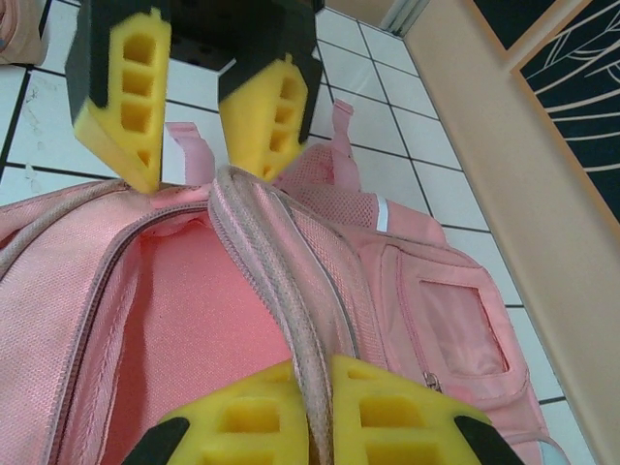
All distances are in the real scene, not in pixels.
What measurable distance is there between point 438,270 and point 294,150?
197 mm

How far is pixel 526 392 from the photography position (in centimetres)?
29.4

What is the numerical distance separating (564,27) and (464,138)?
175mm

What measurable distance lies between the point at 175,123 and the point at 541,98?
44.9 cm

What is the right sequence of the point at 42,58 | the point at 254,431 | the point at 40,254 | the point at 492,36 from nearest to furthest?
the point at 254,431 → the point at 40,254 → the point at 42,58 → the point at 492,36

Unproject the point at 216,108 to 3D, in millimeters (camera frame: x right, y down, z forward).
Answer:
(-92, -126, 377)

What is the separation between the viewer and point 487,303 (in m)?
0.325

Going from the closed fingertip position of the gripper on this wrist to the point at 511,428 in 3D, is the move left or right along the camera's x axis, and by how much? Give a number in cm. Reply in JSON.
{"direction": "right", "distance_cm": 14.1}

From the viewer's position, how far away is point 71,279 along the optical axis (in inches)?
5.37

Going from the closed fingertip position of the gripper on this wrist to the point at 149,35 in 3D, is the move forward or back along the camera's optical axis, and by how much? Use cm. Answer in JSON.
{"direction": "forward", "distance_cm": 4.0}

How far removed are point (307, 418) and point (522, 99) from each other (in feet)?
1.867

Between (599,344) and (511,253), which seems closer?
(599,344)

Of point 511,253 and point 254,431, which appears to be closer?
point 254,431

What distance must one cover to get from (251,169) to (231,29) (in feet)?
0.212

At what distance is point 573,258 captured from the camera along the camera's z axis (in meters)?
0.432

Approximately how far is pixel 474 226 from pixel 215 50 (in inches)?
15.41

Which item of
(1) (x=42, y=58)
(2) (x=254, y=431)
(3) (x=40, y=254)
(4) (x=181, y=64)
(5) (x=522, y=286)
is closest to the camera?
(2) (x=254, y=431)

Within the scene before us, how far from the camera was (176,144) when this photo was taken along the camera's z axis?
330 millimetres

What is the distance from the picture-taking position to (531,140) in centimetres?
49.2

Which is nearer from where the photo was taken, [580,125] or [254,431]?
[254,431]

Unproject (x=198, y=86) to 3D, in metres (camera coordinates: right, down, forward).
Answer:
(-0.112, -0.150, 0.380)

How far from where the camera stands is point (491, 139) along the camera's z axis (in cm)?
54.2

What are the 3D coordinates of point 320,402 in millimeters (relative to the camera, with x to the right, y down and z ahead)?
(2, 30, 69)

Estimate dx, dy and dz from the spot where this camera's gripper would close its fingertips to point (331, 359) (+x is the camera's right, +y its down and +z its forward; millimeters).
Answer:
(3, -7, -8)

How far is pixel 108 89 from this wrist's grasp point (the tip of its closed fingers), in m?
0.115

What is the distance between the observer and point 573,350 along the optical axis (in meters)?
0.420

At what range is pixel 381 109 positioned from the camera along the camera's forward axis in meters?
0.521
